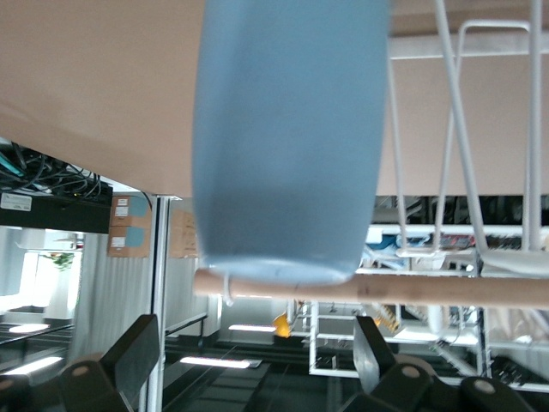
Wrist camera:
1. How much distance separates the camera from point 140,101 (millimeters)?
Looks like 350 millimeters.
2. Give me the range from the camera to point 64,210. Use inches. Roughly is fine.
Maybe 29 inches.
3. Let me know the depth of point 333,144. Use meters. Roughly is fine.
It's about 0.12 meters away.
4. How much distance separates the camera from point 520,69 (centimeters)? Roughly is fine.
Maybe 27 centimeters.
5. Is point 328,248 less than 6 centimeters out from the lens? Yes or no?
No
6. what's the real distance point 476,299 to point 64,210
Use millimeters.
It's about 817 millimeters.
